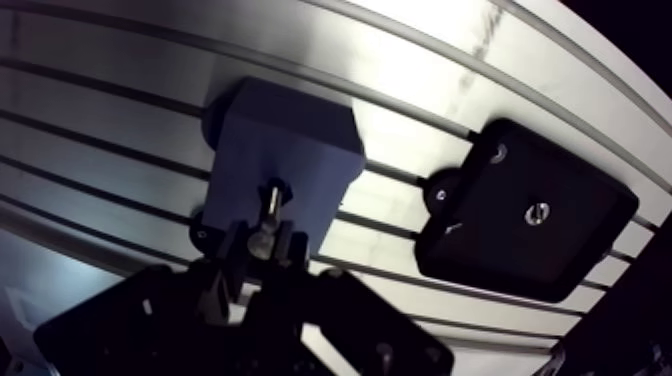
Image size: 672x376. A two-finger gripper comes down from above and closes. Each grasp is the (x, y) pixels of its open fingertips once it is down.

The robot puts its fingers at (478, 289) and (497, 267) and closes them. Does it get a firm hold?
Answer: Yes

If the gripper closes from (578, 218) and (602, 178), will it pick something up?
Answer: No

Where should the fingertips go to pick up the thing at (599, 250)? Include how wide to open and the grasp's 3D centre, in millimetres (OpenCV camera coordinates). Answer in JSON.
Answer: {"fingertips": [[488, 296], [510, 264]], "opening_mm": 46, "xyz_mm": [168, 83, 353]}

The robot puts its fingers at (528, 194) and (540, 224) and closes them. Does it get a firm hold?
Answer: Yes

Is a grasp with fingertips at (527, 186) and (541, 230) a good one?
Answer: Yes

